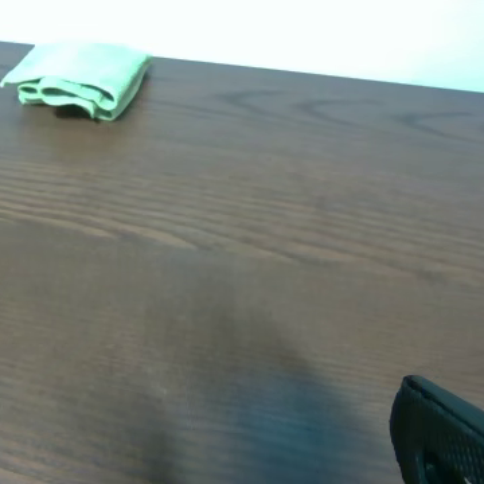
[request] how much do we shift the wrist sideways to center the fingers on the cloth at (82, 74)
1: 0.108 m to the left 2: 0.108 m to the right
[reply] 1
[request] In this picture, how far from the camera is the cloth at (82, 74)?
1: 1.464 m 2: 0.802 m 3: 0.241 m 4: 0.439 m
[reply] 4
